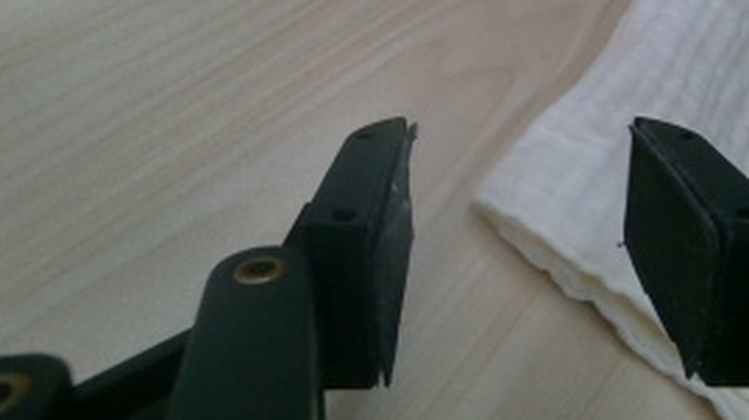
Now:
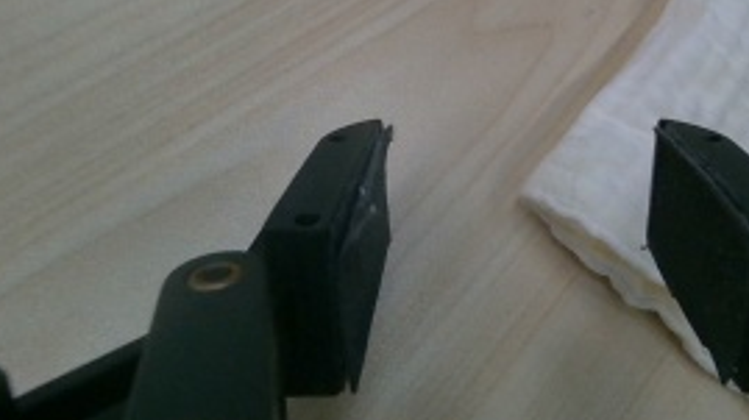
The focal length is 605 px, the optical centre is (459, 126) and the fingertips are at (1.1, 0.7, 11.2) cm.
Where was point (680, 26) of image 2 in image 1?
[619, 53]
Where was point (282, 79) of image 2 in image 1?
[268, 126]
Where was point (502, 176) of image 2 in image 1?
[462, 201]
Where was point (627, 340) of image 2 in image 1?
[583, 349]
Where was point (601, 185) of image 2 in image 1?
[539, 188]
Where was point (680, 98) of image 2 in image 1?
[615, 116]
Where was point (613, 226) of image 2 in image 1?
[552, 224]
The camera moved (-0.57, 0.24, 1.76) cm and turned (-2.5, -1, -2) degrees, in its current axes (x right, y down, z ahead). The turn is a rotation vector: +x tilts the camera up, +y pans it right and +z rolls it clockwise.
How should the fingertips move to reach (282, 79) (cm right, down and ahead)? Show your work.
Same point in image 1: (268, 126)
Lens distortion: small
With the camera's turn undone = (268, 126) rotated by (2.5, 1, 2) degrees = (280, 93)
Parallax in y = 93 - 79 = 14 px
Pixels from centre = 93 - 126 = -33 px
Depth = (focal length * move down - pixels from centre * move ahead) / parallax = (605 * 0.24 - (-33) * 1.76) / 14 = (145.2 - (-58.08)) / 14 = 203.28 / 14 = 14.5 cm
Right of the camera = (x - centre x) * depth / focal length = (282 - 459) * 14.5 / 605 = -4.2 cm
Down from the camera = (y - centre y) * depth / focal length = (79 - 126) * 14.5 / 605 = -1.1 cm
From the fingertips = (right, down, depth) - fingertips = (-4.2, -1.1, 14.5) - (1.1, 0.7, 11.2) = (-5.3, -1.8, 3.3) cm
Between the fingers? no
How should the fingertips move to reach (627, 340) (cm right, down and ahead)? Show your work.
Same point in image 1: (583, 349)
Lens distortion: small
With the camera's turn undone = (583, 349) rotated by (2.5, 1, 2) degrees = (585, 325)
Parallax in x = 585 - 627 = -42 px
Pixels from centre = 585 - 459 = 126 px
Depth = (focal length * move right - pixels from centre * move ahead) / parallax = (605 * (-0.57) - 126 * 1.76) / (-42) = (-344.85 - 221.76) / (-42) = -566.61 / (-42) = 13.5 cm
Right of the camera = (x - centre x) * depth / focal length = (627 - 459) * 13.5 / 605 = 3.7 cm
Down from the camera = (y - centre y) * depth / focal length = (340 - 126) * 13.5 / 605 = 4.8 cm
From the fingertips = (right, down, depth) - fingertips = (3.7, 4.8, 13.5) - (1.1, 0.7, 11.2) = (2.6, 4.1, 2.3) cm
Between the fingers? no
